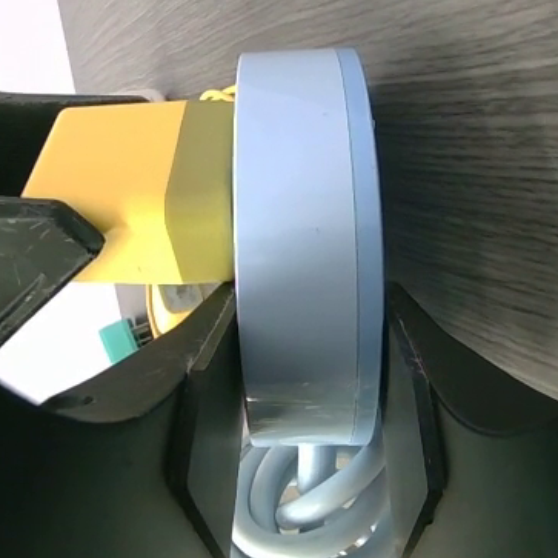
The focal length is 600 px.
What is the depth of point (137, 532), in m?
0.064
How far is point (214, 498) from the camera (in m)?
0.095
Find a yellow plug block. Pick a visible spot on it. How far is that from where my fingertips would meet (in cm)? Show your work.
Where the fingertips would meet: pixel (315, 290), depth ~ 14.9 cm
Yellow plug block: pixel (145, 168), depth ~ 12.8 cm
Ahead = object depth - fingertip depth = 12.8 - 14.9 = -2.1 cm
Right of the fingertips ~ -3.6 cm
Down from the fingertips ~ -2.8 cm
Total distance = sqrt(ahead**2 + right**2 + down**2) = sqrt((-2.1)**2 + (-3.6)**2 + (-2.8)**2) = 5.0 cm
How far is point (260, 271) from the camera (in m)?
0.111
